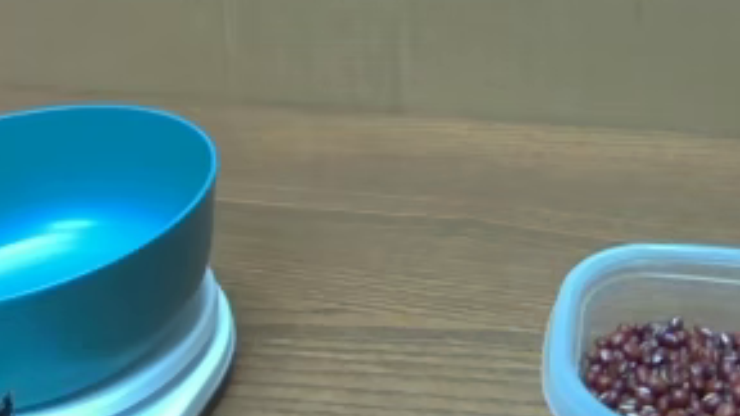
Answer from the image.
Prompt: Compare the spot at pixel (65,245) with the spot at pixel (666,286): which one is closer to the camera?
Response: The spot at pixel (666,286)

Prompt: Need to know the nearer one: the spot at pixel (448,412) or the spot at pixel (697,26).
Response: The spot at pixel (448,412)

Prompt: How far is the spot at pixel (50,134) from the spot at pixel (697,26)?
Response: 0.420 meters

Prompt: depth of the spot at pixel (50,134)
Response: 0.421 meters

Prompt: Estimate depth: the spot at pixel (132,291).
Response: 0.313 meters

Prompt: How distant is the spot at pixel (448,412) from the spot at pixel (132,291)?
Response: 0.146 meters

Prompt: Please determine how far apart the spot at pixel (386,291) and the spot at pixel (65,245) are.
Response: 0.163 meters

